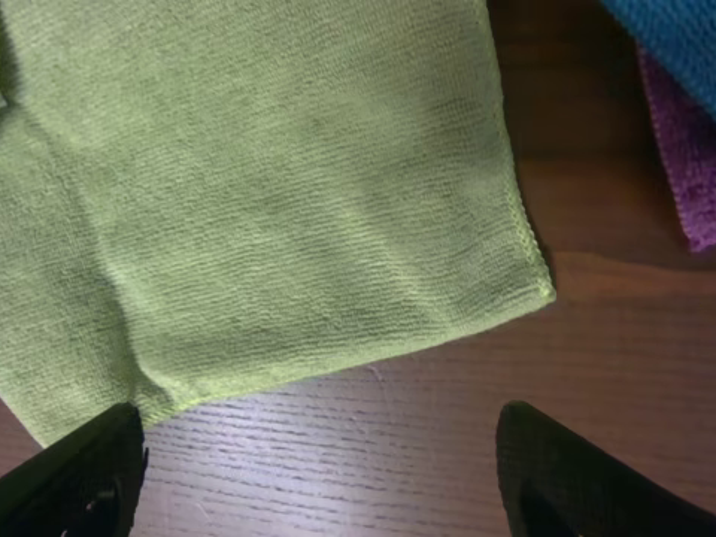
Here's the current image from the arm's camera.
1. Tell me which way, left or right, the TCP should go for the green cloth at (230,225). Answer in a sentence.
Relative to the end effector, the green cloth at (230,225) falls on the left.
2. How far must you still advance to be level with the green cloth at (230,225)? Round it. Answer in a sentence.
Only counting the approach direction, the green cloth at (230,225) is forward of the fingertip plane by 0.09 meters.
